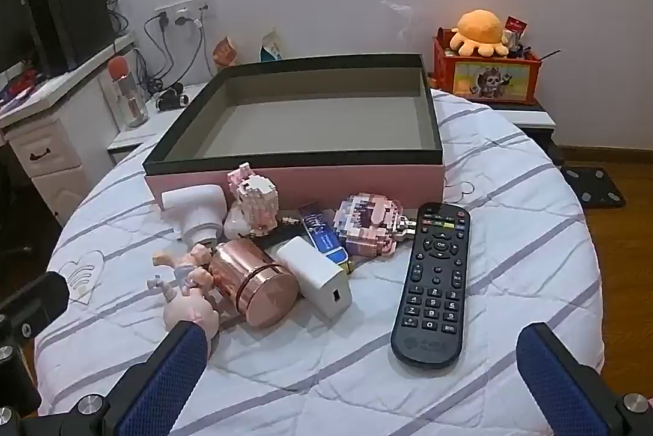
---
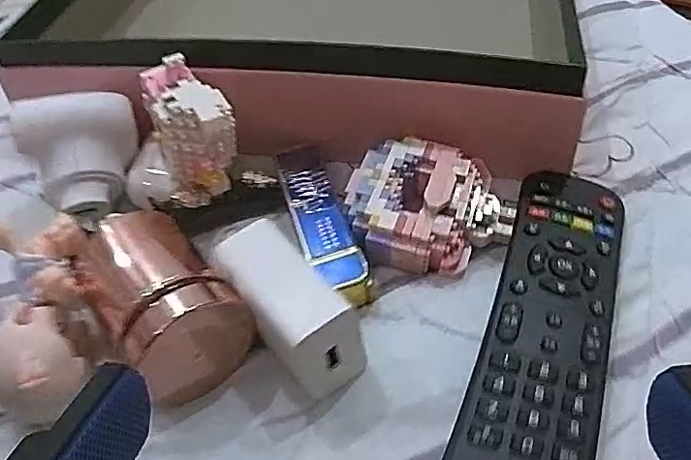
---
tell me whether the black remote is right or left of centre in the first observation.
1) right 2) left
1
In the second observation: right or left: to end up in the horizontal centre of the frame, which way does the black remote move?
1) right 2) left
2
